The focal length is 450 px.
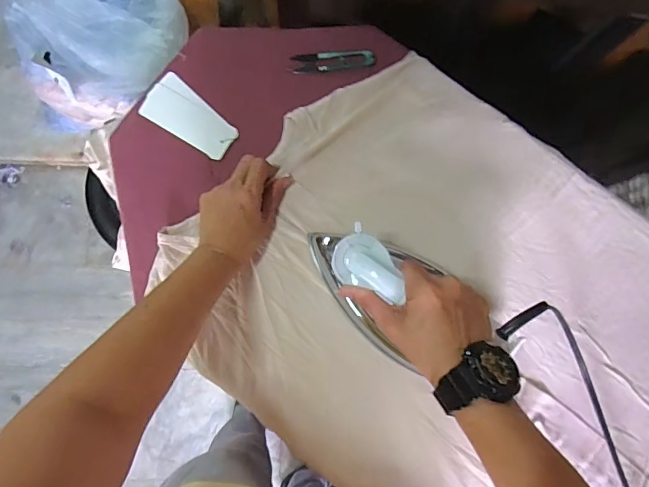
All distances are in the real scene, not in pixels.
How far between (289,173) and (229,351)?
0.222m

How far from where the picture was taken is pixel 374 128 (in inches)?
21.66

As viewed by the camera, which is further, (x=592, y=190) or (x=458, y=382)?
(x=592, y=190)

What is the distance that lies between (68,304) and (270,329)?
1089 millimetres

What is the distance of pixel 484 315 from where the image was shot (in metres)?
0.406

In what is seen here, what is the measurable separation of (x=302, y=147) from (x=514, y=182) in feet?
0.839

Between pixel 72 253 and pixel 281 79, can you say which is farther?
pixel 72 253

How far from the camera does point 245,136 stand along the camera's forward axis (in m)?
0.560

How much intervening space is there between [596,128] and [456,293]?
692 mm

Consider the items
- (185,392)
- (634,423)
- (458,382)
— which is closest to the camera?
(458,382)

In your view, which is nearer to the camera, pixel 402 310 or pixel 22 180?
pixel 402 310

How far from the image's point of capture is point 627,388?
515 mm

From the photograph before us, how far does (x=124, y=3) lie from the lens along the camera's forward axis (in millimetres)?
1129

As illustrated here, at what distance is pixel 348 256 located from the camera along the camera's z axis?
430mm

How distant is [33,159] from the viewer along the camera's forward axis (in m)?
1.313

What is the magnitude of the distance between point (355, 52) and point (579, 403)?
49.0cm

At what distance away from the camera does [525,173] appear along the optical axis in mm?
541

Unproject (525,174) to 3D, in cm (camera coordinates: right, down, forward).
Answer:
(23.9, -8.2, 54.2)

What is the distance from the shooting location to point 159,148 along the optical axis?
554 millimetres

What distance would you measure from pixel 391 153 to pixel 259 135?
0.533 feet

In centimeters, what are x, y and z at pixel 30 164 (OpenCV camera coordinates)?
(-89.6, -24.0, 138.7)

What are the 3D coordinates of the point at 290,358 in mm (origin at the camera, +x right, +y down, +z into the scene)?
(-39, 134, 530)

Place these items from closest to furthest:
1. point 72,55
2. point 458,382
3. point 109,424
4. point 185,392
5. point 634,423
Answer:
point 109,424, point 458,382, point 634,423, point 72,55, point 185,392
